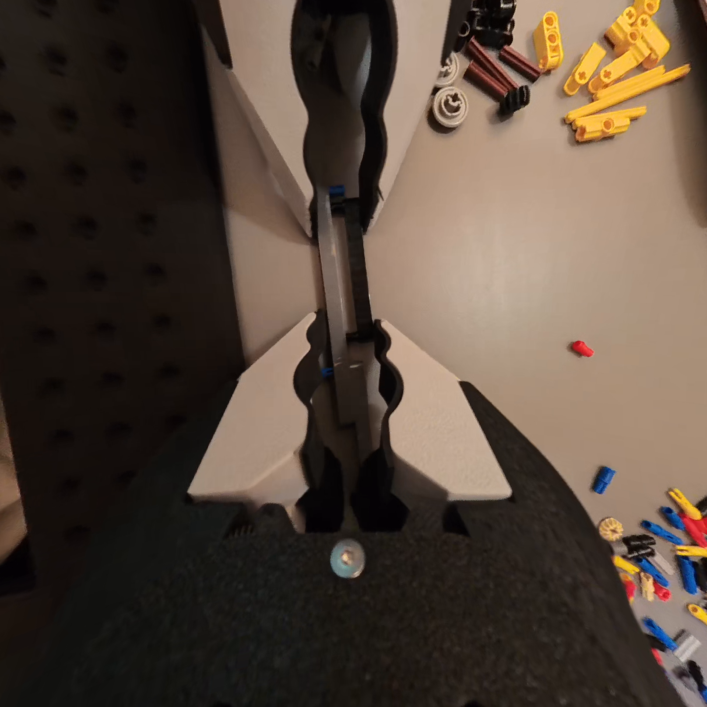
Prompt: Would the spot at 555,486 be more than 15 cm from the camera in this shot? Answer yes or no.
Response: no

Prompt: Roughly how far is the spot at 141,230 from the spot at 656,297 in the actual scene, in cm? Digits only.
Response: 26.5

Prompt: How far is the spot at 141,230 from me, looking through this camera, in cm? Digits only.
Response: 12.5

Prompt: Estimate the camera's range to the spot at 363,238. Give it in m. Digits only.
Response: 0.153

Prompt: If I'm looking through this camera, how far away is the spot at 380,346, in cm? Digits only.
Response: 12.7

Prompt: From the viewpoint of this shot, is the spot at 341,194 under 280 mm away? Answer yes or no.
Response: yes

